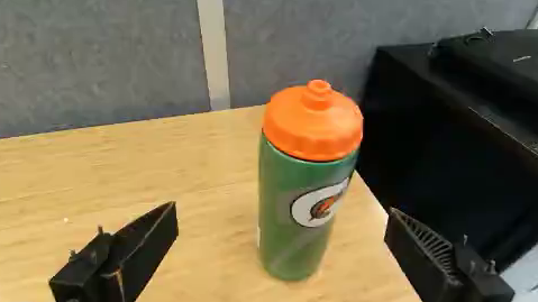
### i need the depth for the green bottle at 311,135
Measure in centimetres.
16.6

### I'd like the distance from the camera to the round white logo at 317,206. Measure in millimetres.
203

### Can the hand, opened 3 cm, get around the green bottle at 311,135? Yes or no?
no

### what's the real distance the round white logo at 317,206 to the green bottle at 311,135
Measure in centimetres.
6.4

